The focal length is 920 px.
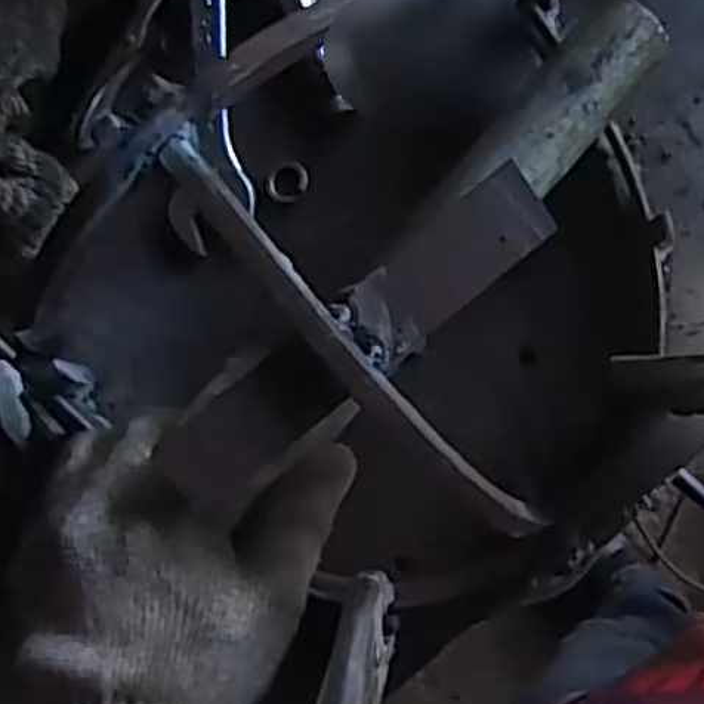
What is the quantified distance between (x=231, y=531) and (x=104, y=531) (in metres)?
0.05

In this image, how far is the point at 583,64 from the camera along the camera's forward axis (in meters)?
0.32

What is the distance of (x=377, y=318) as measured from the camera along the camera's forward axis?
285mm

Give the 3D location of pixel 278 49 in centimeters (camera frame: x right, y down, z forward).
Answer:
(-2.2, -9.2, 27.9)

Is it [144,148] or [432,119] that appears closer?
[144,148]

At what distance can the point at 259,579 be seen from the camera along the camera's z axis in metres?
0.32

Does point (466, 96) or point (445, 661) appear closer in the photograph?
point (466, 96)

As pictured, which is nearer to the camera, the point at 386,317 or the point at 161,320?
the point at 386,317

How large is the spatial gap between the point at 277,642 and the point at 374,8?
217 mm

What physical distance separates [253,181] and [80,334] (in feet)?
0.34

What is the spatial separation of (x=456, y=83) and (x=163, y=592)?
227mm

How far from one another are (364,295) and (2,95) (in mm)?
174

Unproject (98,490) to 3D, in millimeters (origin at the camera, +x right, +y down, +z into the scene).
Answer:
(-86, 47, 322)

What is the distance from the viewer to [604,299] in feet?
1.18

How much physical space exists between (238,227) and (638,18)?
0.16 meters

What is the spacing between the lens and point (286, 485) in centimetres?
34.6

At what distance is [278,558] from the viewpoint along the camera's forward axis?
1.082 ft

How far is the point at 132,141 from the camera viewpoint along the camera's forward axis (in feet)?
0.94

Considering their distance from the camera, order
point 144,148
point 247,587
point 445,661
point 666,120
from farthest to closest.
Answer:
point 445,661 > point 666,120 > point 247,587 > point 144,148

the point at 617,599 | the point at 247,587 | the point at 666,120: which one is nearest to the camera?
the point at 247,587

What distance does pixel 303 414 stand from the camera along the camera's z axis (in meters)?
0.29

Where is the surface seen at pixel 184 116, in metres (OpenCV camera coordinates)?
(-0.051, -0.072, 0.282)

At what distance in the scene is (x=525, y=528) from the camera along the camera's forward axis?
322mm
